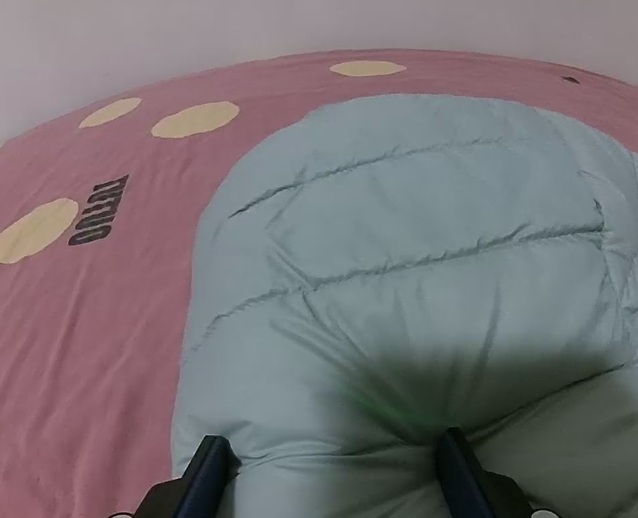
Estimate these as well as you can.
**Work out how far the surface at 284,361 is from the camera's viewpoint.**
Approximately 10.8 cm

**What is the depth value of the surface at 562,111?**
Approximately 45.1 cm

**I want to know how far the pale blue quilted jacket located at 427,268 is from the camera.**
Approximately 11.8 cm

